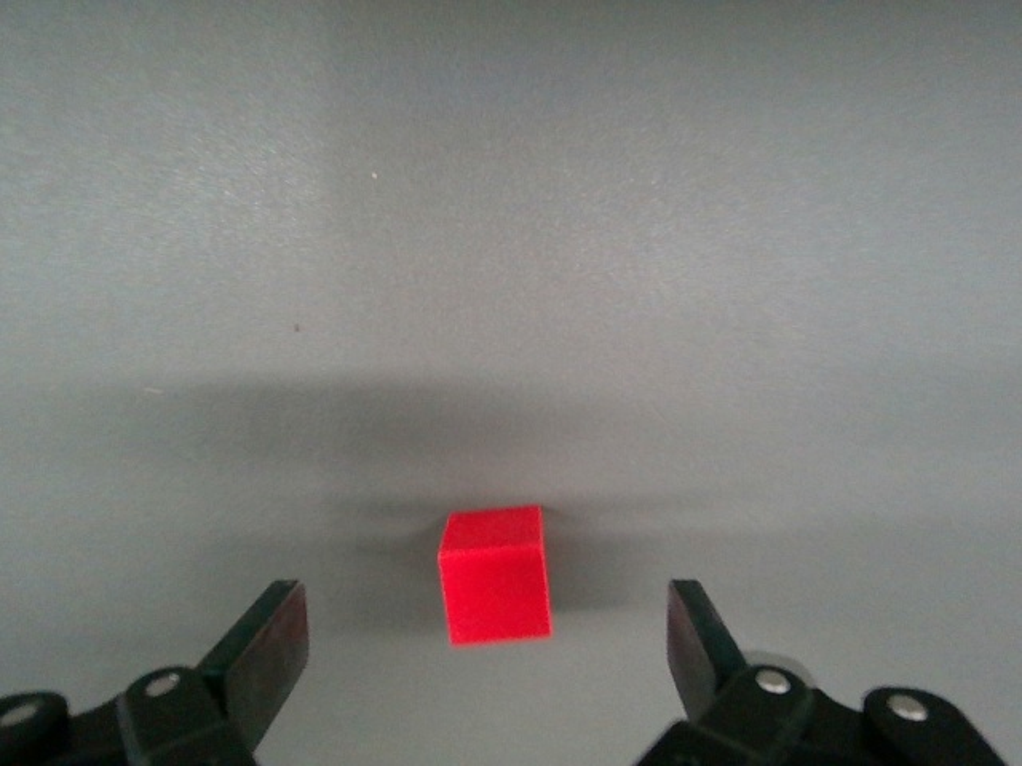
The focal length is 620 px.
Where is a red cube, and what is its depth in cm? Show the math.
Pixel: (497, 576)
Opposite edges: (487, 510), (500, 642)
Size in the image = sqrt((500 - 487)^2 + (642 - 510)^2) = 133 px
Real size ≈ 4.6 cm
Depth = focal length * real size / size in the image = 620 * 4.6 / 133 = 21.4 cm
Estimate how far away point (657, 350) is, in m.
0.226
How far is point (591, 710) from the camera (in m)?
0.251
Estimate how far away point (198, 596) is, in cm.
24.2
